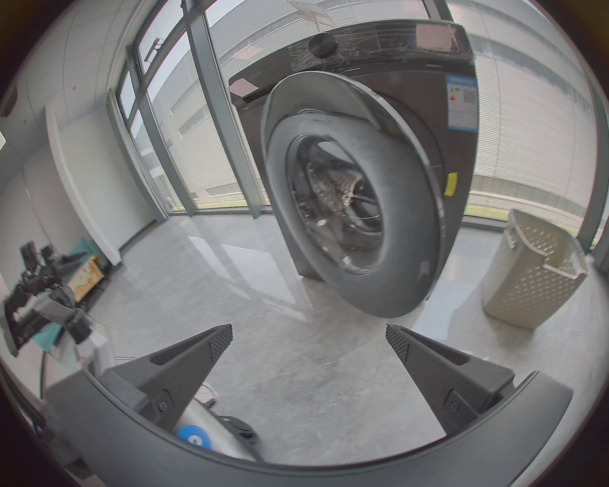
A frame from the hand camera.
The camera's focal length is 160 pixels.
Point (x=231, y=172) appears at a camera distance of 146.0 centimeters.
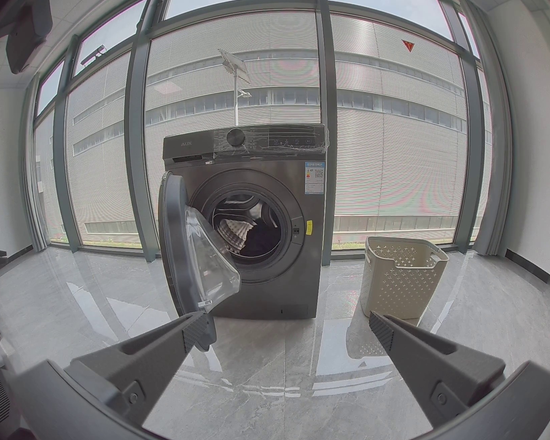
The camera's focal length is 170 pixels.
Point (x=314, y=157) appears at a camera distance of 54.4 centimeters.
